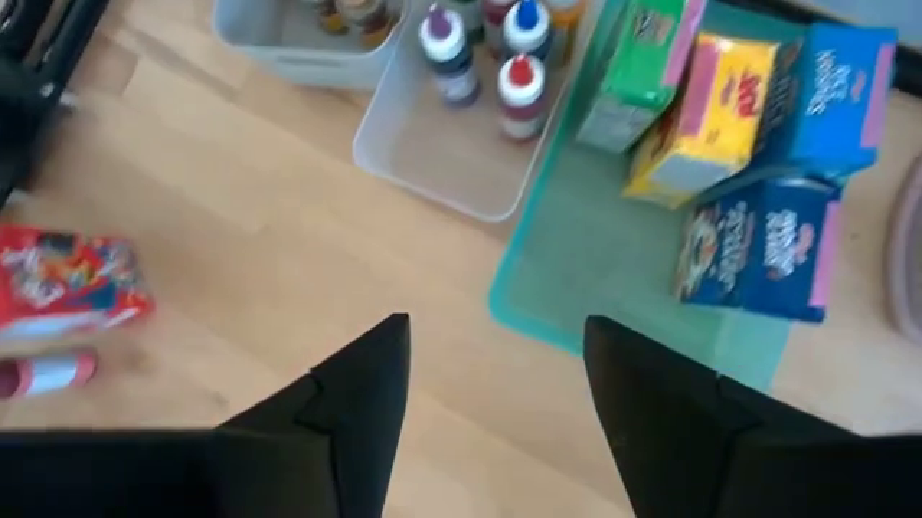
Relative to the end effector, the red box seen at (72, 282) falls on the left.
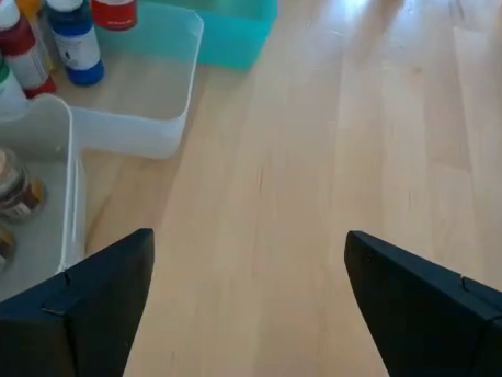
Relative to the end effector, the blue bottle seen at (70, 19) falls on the left.
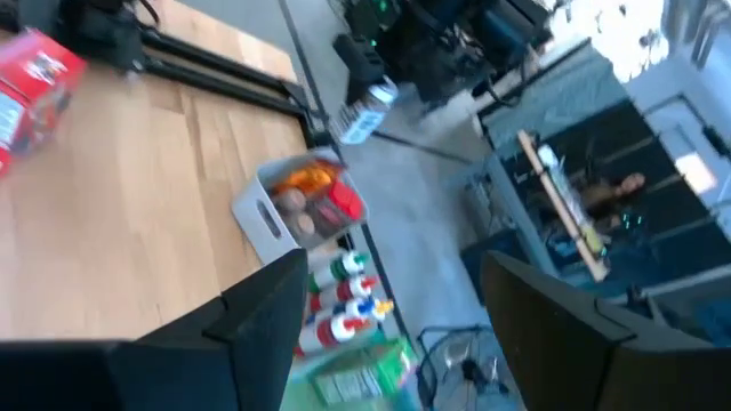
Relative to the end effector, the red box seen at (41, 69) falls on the left.
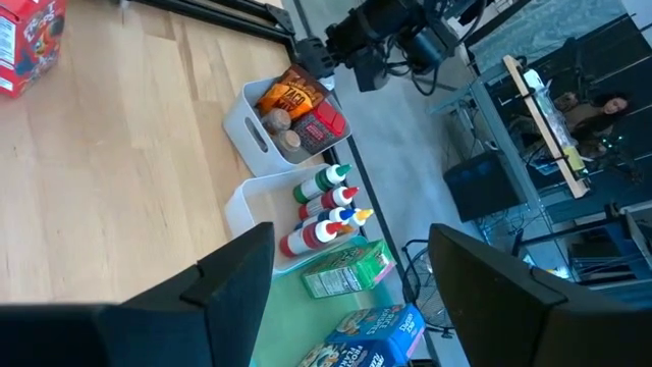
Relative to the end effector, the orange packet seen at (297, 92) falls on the left.
